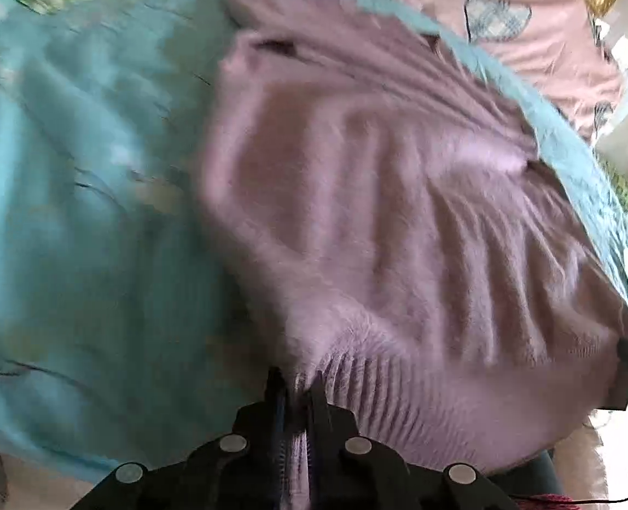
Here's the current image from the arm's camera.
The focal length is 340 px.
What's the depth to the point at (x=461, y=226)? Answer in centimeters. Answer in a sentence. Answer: The depth of the point at (x=461, y=226) is 22.0 centimeters.
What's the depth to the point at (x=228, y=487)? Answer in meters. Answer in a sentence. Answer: From the lens, the point at (x=228, y=487) is about 0.058 meters away.
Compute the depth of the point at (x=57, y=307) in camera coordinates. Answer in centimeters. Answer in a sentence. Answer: The distance from the camera to the point at (x=57, y=307) is 12.3 centimeters.
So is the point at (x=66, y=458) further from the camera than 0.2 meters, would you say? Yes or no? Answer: No.
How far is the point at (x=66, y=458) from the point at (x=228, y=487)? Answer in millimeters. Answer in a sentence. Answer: From the point at (x=66, y=458) to the point at (x=228, y=487) it is 110 millimeters.
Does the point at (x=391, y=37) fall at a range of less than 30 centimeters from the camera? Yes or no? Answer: No.
